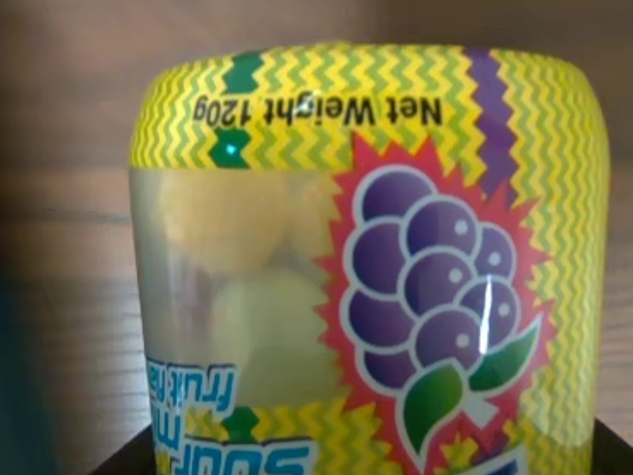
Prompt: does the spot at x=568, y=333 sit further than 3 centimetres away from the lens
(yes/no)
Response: yes

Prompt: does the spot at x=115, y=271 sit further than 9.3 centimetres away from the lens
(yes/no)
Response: yes

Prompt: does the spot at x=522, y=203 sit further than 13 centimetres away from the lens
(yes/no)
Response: no

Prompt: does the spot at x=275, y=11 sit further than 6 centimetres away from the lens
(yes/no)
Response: yes

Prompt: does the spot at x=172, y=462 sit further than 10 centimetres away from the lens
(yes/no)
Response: no

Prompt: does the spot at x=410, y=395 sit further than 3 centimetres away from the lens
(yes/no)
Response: yes

